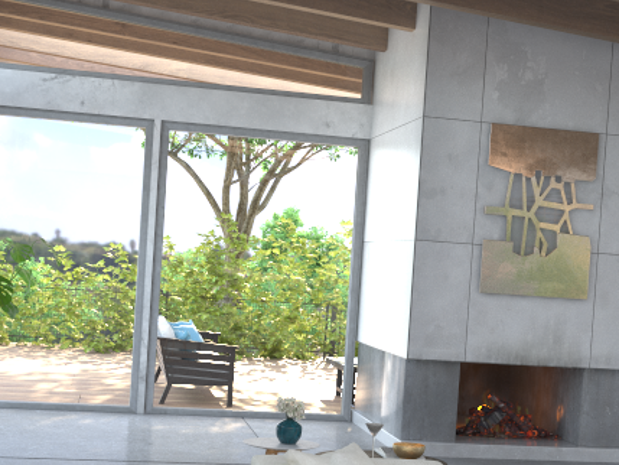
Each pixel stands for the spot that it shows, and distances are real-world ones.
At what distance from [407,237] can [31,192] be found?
3.59 metres

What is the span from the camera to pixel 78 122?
38.8 feet

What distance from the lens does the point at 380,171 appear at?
11602 millimetres

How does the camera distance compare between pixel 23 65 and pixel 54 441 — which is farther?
pixel 23 65

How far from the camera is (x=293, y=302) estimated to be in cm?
1208

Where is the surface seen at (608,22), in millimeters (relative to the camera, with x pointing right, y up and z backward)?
(2269, 1594, -9697)

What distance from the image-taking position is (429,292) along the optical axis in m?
10.1

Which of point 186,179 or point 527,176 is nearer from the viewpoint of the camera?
point 527,176

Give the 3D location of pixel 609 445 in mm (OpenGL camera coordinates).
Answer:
(2500, -1771, -10426)

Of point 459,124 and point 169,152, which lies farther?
point 169,152

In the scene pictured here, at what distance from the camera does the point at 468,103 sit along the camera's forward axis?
33.3ft

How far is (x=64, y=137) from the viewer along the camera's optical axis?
1180 cm

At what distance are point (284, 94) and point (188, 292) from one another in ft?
6.69

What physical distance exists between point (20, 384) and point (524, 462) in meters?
4.64

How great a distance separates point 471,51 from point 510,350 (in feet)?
7.86

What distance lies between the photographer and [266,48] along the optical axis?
12063 mm

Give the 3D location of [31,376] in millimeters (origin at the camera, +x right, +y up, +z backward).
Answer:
(-2500, -1301, -11721)

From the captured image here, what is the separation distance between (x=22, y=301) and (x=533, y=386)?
4.69 metres

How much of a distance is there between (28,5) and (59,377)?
3.33 m

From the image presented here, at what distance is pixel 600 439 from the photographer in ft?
34.2

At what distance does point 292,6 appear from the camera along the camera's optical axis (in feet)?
34.4
